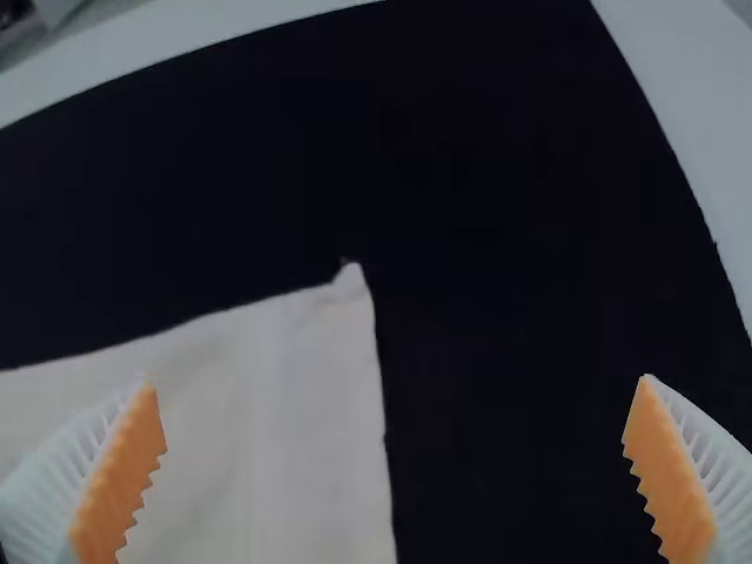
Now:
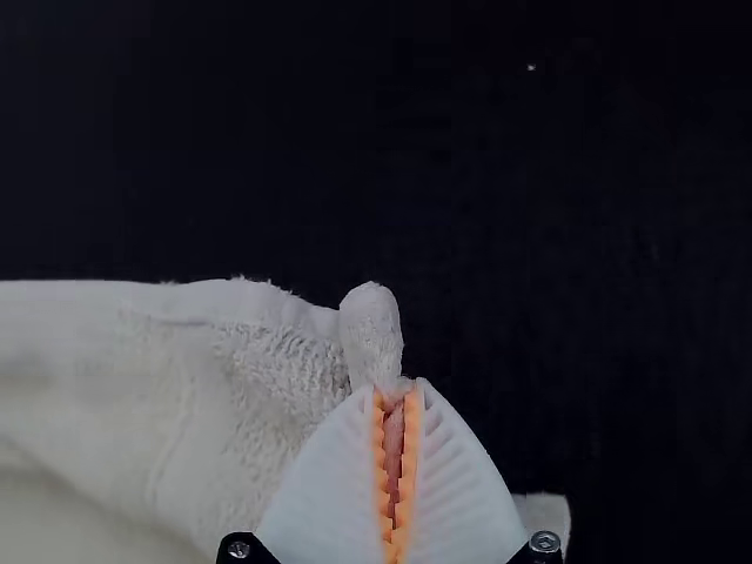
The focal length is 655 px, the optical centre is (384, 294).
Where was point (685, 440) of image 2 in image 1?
[456, 458]
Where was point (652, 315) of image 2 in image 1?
[426, 396]
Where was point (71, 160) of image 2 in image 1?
[36, 340]
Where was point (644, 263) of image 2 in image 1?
[418, 369]
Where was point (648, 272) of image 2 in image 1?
[421, 373]
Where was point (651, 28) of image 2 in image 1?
[422, 222]
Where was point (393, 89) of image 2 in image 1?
[260, 286]
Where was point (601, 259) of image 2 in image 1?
[392, 371]
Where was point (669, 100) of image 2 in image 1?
[431, 270]
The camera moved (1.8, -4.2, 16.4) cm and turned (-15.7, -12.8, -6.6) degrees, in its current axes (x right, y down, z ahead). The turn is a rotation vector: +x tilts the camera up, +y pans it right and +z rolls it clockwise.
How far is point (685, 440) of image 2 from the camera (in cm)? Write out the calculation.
In image 1: (456, 458)
Lens distortion: too large to triangulate
Estimated depth ~ 17.8 cm
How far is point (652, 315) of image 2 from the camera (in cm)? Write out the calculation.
In image 1: (426, 396)
Lens distortion: too large to triangulate
Estimated depth ~ 19.7 cm
